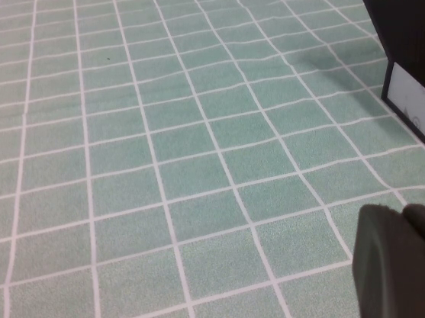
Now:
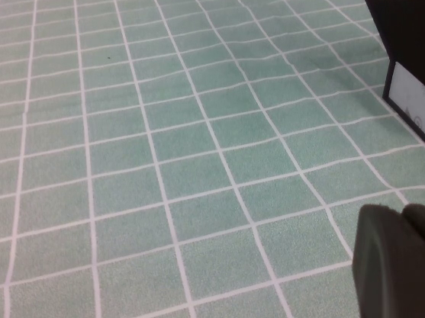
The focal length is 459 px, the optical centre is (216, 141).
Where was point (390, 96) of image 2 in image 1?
[388, 97]
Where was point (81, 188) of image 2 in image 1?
[80, 189]
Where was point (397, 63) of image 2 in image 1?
[395, 64]
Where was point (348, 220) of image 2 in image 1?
[346, 220]
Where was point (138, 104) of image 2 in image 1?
[137, 105]
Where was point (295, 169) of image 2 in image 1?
[294, 170]
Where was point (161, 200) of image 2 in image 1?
[160, 200]
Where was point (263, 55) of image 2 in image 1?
[262, 55]
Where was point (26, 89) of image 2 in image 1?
[25, 90]
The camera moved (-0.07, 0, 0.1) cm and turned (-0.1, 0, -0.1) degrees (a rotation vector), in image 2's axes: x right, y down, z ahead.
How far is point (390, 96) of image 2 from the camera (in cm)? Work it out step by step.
Same point in image 1: (388, 97)
Lens distortion: small
Without the rotation = (388, 97) rotated by (0.1, 0, 0.1) degrees = (388, 96)
Parallax in x = 388 - 390 = -2 px, too small to triangulate
Depth ≈ 37.8 cm
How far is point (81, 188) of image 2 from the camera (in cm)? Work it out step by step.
Same point in image 1: (80, 189)
Lens distortion: small
Without the rotation = (80, 189) rotated by (0.1, 0, 0.1) degrees = (80, 188)
Parallax in x = 80 - 81 = -1 px, too small to triangulate
Depth ≈ 33.0 cm
